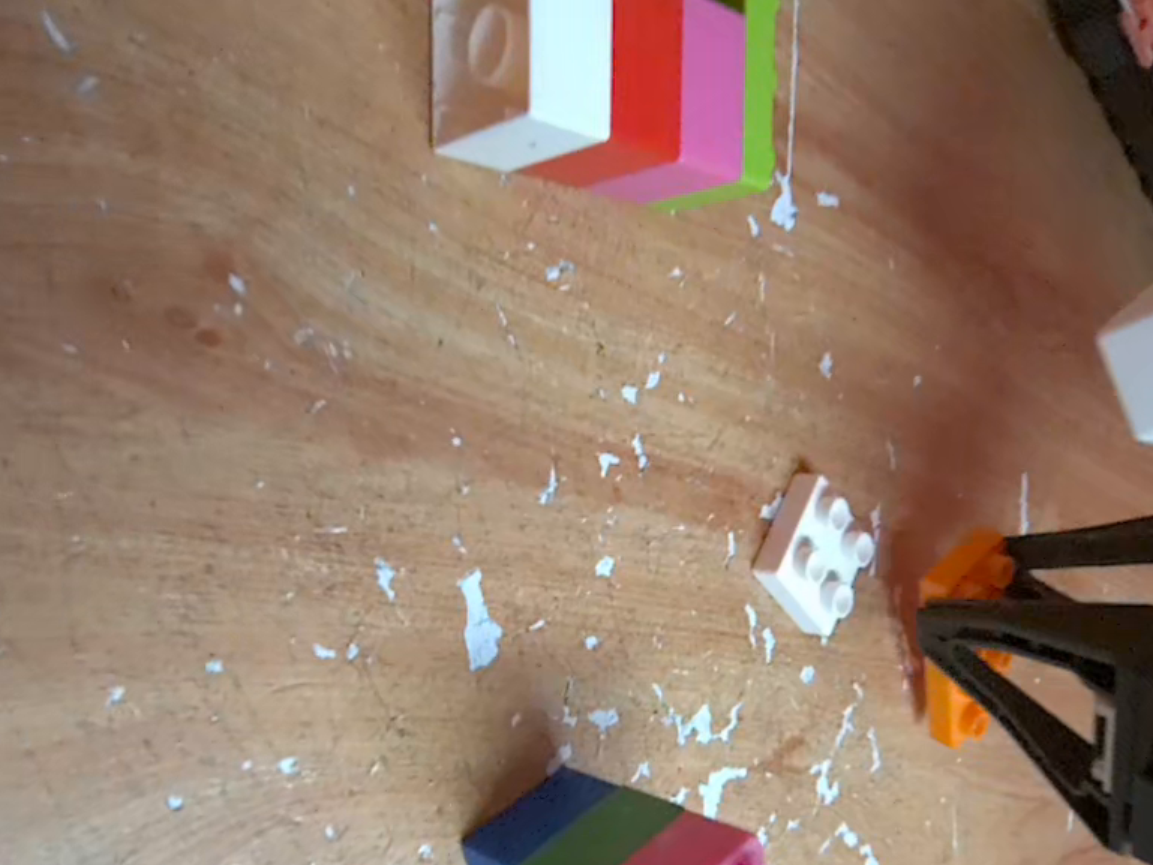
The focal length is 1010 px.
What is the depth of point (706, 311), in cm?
25.6
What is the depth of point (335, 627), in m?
0.192
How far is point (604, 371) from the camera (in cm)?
23.4
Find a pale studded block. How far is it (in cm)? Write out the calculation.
Pixel: (814, 552)
Edges: (790, 616), (843, 497)
Size in the image = sqrt((843 - 790)^2 + (616 - 497)^2) = 130 px
True size: about 3.4 cm
Distance from the camera = focal length * true size / size in the image = 1010 * 3.4 / 130 = 26.4 cm
